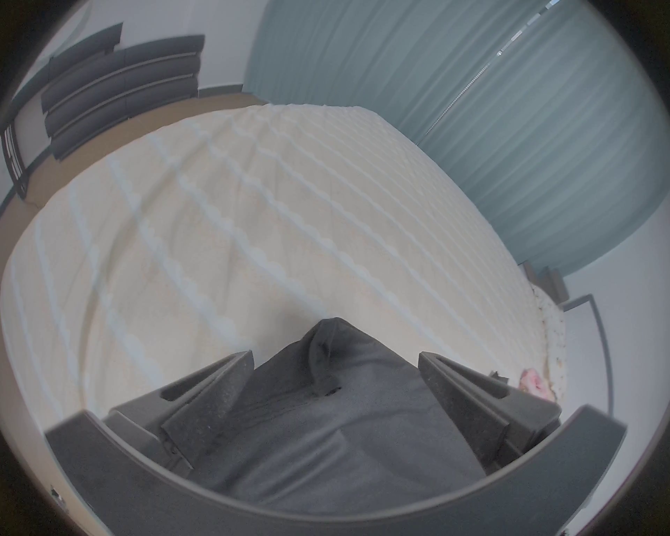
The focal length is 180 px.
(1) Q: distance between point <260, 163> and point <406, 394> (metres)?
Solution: 0.391 metres
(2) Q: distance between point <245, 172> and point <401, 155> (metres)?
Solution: 0.572 metres
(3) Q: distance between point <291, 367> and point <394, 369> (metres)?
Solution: 0.122 metres
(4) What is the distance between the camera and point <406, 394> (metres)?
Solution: 0.184 metres
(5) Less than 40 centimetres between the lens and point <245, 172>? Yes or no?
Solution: yes
